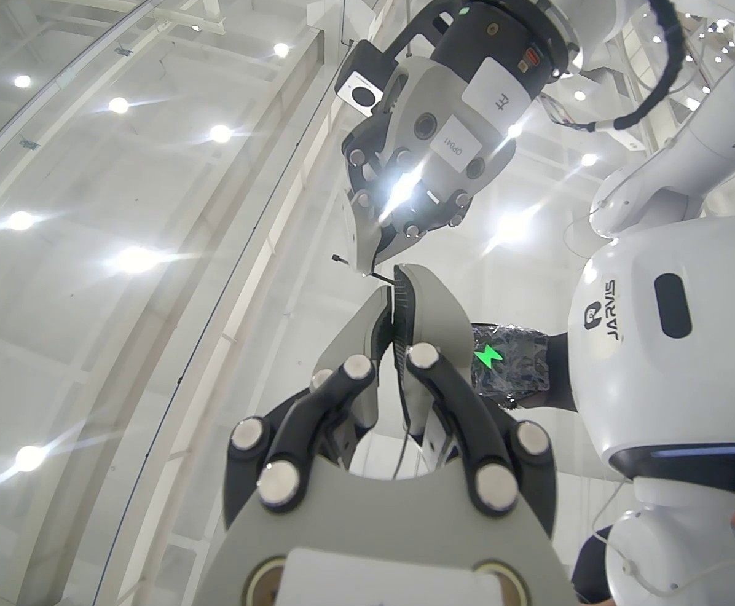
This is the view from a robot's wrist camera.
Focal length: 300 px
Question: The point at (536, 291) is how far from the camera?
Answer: Approximately 5.61 meters

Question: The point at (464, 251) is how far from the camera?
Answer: Approximately 5.75 meters

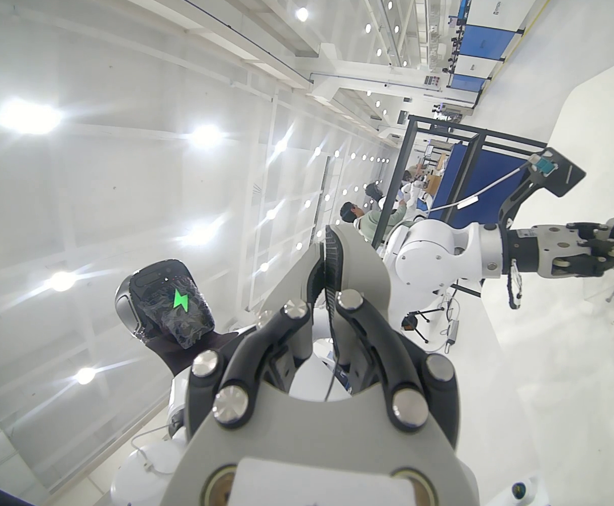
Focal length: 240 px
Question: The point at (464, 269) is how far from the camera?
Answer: Approximately 0.31 meters

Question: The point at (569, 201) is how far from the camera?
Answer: Approximately 0.41 meters

